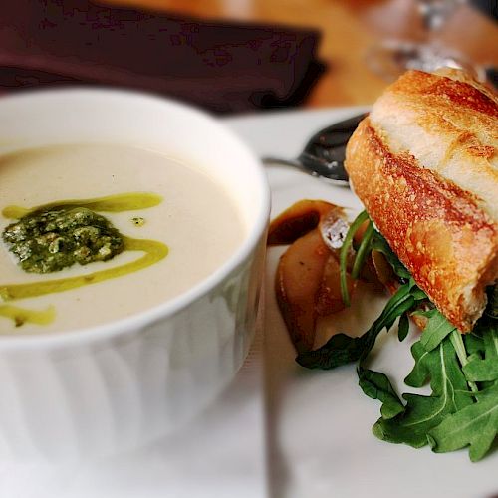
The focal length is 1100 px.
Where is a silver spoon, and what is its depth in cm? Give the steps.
Location: (324, 152)
Opposite edges: (268, 164), (366, 115)
Size in the image = sqrt((366 - 268)^2 + (164 - 115)^2) = 110 px
Actual size: about 5.0 cm
Depth = focal length * actual size / size in the image = 1100 * 5.0 / 110 = 50.0 cm
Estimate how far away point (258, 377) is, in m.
0.38
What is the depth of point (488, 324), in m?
0.40
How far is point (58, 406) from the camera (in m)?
0.33
